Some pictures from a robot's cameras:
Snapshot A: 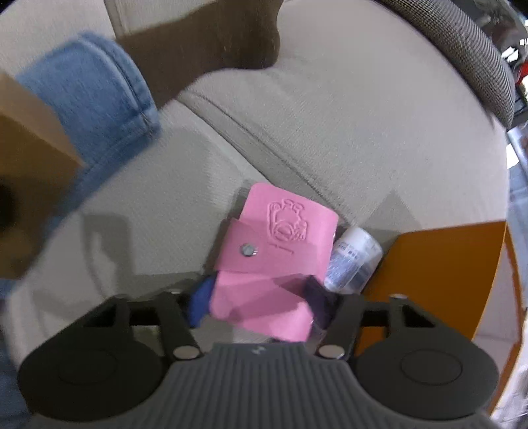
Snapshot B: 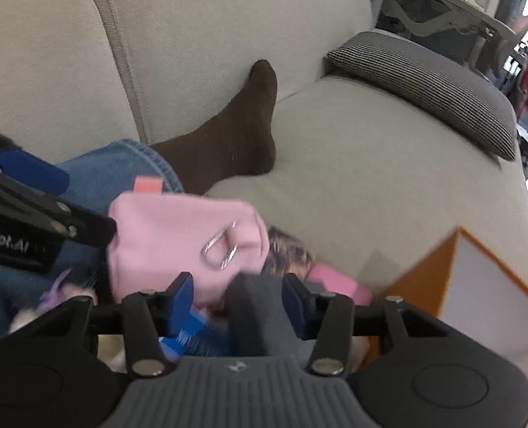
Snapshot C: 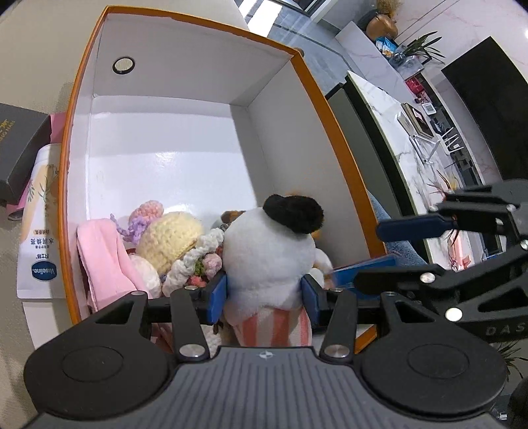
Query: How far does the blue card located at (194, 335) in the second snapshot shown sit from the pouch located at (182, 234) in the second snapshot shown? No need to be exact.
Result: 0.07 m
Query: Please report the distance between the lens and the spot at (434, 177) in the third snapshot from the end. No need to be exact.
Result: 0.24 m
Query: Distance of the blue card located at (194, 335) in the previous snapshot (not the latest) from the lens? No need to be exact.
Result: 0.18 m
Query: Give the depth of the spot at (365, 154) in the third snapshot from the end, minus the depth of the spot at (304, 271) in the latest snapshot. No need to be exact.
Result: 0.09 m
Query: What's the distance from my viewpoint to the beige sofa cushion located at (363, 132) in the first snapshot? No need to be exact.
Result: 0.23 m
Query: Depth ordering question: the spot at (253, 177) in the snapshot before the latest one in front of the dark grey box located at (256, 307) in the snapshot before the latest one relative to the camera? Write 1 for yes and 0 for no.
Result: 0
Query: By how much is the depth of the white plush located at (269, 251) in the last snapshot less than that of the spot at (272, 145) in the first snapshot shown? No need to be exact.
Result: 0.08 m
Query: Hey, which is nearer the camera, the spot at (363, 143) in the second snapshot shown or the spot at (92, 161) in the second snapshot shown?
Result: the spot at (92, 161) in the second snapshot shown
